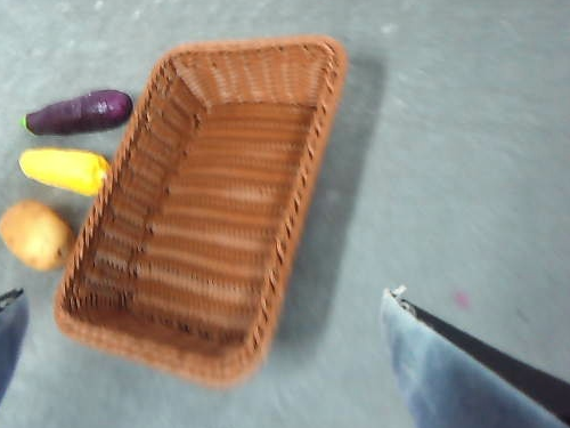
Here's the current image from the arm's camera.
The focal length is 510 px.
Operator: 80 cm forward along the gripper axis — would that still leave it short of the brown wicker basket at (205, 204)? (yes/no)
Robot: no
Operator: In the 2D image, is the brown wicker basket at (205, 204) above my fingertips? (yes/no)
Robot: Yes.
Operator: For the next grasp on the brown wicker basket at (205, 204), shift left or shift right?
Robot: Left, that's it.
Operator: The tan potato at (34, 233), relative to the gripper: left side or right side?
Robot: Left.
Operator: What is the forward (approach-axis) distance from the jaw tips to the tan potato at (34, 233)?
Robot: About 34.1 cm along the axis.
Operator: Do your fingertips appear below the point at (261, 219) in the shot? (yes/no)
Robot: Yes.
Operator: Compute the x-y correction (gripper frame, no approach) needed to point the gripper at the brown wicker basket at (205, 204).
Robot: You'd move 1.0 cm left and 10.1 cm down.
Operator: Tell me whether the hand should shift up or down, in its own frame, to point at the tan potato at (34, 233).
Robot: Go down.
